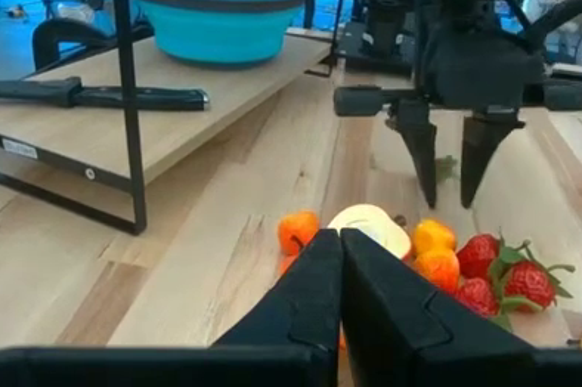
the blue bowl at column 220, row 11 lateral displacement from the gripper axis = left by 8.9 cm
shift to point the jaws at the small orange fruit at column 437, row 263 = right by 7.6 cm, down by 10.6 cm
sideways move to the wooden board at column 80, row 133 = left by 18.2 cm
the knife left/right from fingers = left by 21.4 cm
fingers to the wooden board at column 80, row 133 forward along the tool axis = 25.8 cm
